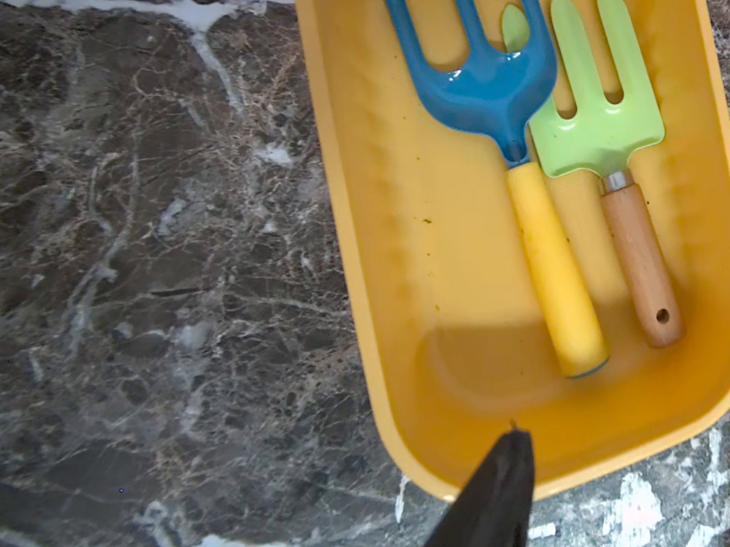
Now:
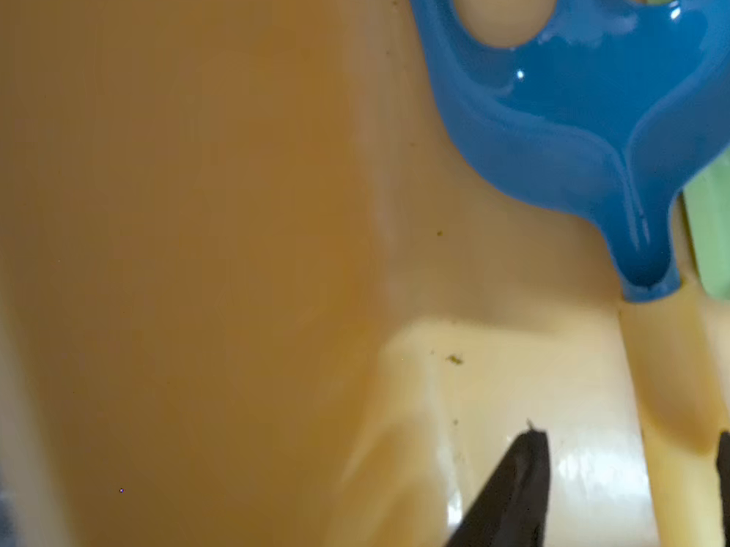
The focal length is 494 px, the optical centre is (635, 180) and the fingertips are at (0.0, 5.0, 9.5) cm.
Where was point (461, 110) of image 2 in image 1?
[428, 95]
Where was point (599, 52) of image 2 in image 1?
[488, 71]
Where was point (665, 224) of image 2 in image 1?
[523, 136]
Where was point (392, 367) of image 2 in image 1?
[397, 221]
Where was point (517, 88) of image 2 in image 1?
[454, 84]
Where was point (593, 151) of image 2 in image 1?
[489, 109]
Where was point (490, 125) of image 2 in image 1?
[441, 101]
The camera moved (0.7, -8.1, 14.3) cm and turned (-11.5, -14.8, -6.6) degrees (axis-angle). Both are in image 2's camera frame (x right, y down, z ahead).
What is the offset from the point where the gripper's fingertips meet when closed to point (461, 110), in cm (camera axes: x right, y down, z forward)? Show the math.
Same point in image 1: (428, 95)
Lens distortion: small, but non-square pixels can throw off triangulation
Depth by eye ~ 10.3 cm
Right of the camera = (x - centre x) * depth / focal length = (461 - 635) * 10.3 / 494 = -3.6 cm
Down from the camera = (y - centre y) * depth / focal length = (110 - 180) * 10.3 / 494 = -1.5 cm
Offset = (right, down, depth) - fingertips = (-3.6, -1.5, 10.3) - (0.0, 5.0, 9.5) = (-3.6, -6.5, 0.8) cm
Is that point where the fingertips would close? no
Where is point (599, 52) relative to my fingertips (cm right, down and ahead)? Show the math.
Same point in image 1: (488, 71)
Lens distortion: small, but non-square pixels can throw off triangulation
Depth by eye ~ 10.3 cm
Right of the camera ~ -0.7 cm
Down from the camera ~ -2.5 cm
Offset = (right, down, depth) - fingertips = (-0.7, -2.5, 10.3) - (0.0, 5.0, 9.5) = (-0.7, -7.5, 0.8) cm
Is that point where the fingertips would close? no
